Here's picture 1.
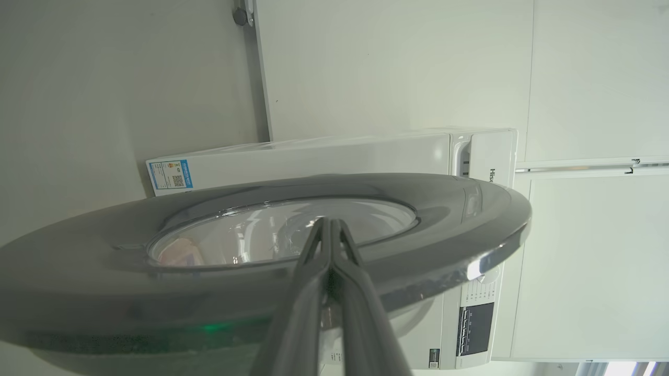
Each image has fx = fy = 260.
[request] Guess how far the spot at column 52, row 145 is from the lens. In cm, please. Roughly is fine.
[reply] 44cm
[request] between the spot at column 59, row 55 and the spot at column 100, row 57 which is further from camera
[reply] the spot at column 100, row 57
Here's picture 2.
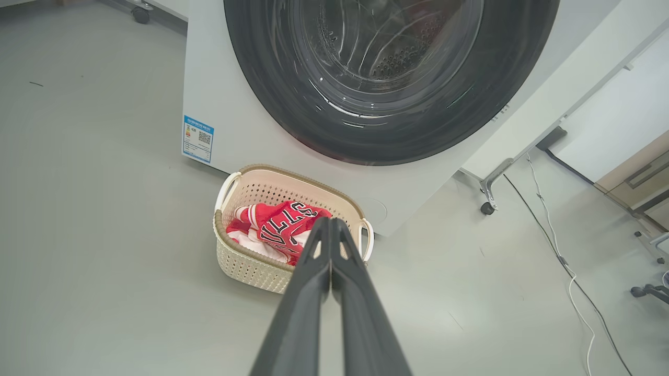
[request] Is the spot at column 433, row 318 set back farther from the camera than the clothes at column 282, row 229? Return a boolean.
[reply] true
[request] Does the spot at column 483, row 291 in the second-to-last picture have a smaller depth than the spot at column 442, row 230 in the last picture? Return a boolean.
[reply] true
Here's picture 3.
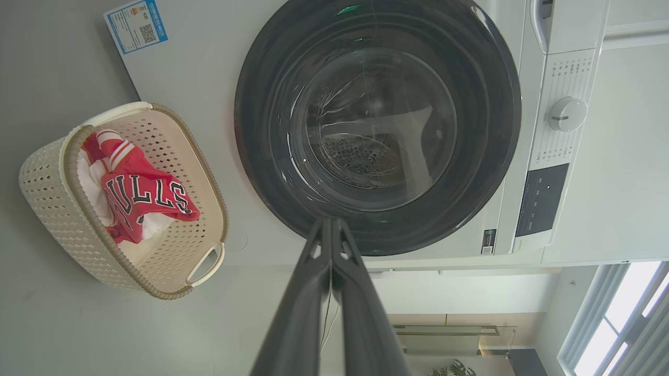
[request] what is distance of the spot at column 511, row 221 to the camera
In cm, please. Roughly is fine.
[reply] 43cm
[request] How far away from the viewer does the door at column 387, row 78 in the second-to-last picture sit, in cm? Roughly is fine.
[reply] 47cm
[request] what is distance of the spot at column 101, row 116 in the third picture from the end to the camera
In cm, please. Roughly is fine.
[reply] 54cm
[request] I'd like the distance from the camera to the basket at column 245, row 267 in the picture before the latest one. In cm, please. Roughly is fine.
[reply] 40cm
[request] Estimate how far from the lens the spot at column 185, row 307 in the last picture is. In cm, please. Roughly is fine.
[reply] 59cm
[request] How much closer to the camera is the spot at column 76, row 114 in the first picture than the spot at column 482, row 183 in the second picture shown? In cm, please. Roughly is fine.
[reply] 74cm
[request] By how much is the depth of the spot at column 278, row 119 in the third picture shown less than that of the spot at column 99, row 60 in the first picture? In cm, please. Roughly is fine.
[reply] 11cm
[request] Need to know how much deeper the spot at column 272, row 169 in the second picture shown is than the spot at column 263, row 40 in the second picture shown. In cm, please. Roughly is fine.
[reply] 14cm
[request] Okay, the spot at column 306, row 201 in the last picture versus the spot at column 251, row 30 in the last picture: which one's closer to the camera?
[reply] the spot at column 251, row 30 in the last picture
